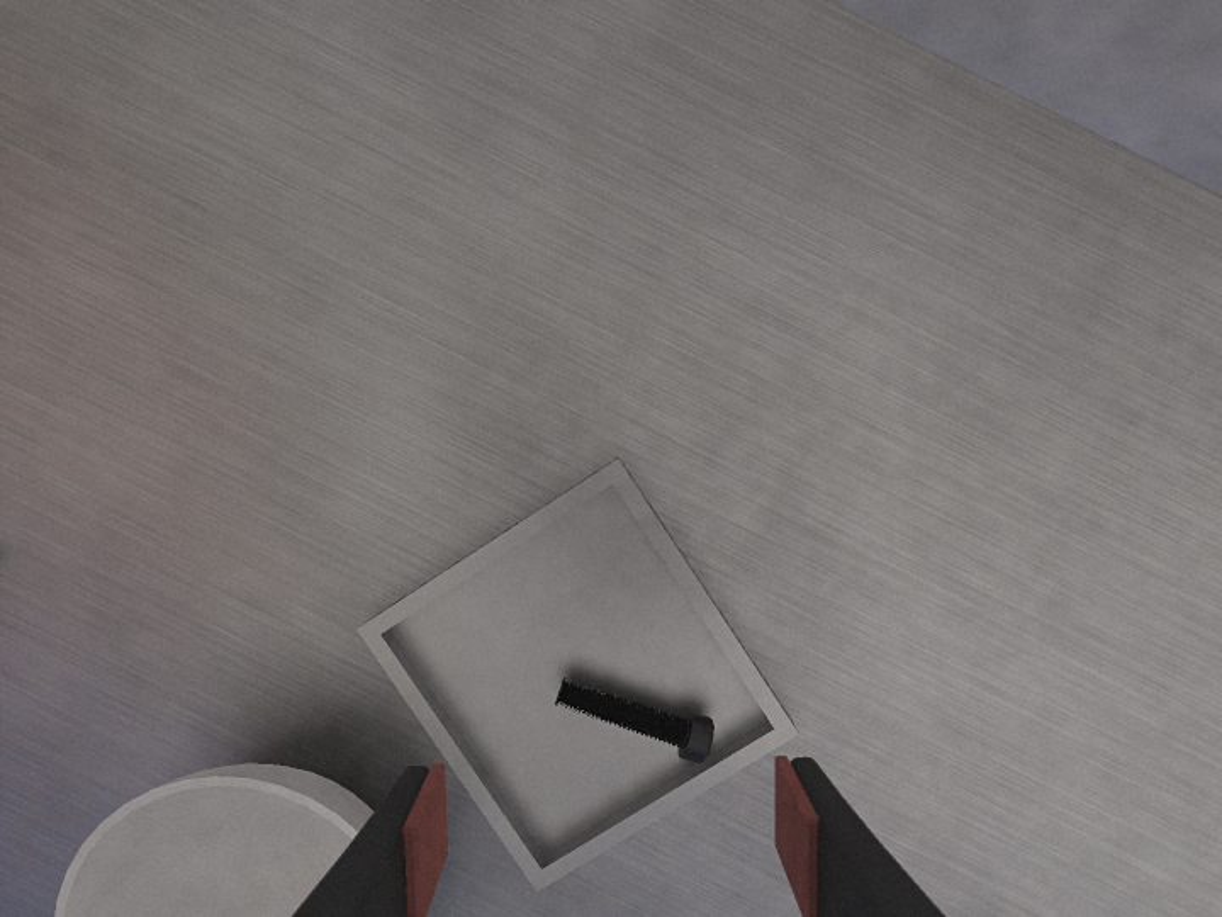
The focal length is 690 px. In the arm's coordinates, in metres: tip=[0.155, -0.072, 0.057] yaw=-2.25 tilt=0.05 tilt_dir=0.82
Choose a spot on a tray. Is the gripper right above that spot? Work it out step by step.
Tray: pixel (589, 627)
Going straight down, the gripper lands at: (623, 619)
Error right in the picture: about -0.012 m
Error up in the picture: about -0.003 m
Picture right, in the arm's axes = (cos(yaw), sin(yaw)) = (cos(-2.25), sin(-2.25)) = (-0.628, -0.778)
Picture up, in the arm's axes = (-sin(yaw), cos(yaw)) = (0.778, -0.628)
Move = error right * picture right + error up * picture up = -0.012 * (-0.628, -0.778) + (-0.003) * (0.778, -0.628) = (0.005, 0.011) m
Target = tip + move = (0.155, -0.072) + (0.005, 0.011) = (0.160, -0.061) m
Length of the move = sqrt(0.005^2 + 0.011^2) = 0.012 m
Lined up (within 0.02 m)? 0.012 < 0.02, so yes
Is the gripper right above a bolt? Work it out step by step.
Bolt: pixel (644, 720)
Going straight down, the gripper lands at: (623, 619)
Error right in the picture: about 0.007 m
Error up in the picture: about -0.031 m
Picture right, in the arm's axes = (cos(yaw), sin(yaw)) = (cos(-2.25), sin(-2.25)) = (-0.628, -0.778)
Picture up, in the arm's axes = (-sin(yaw), cos(yaw)) = (0.778, -0.628)
Move = error right * picture right + error up * picture up = 0.007 * (-0.628, -0.778) + (-0.031) * (0.778, -0.628) = (-0.029, 0.014) m
Target = tip + move = (0.155, -0.072) + (-0.029, 0.014) = (0.126, -0.058) m
Length of the move = sqrt((-0.029)^2 + 0.014^2) = 0.032 m
Lined up (within 0.02 m)? 0.032 >= 0.02, so no
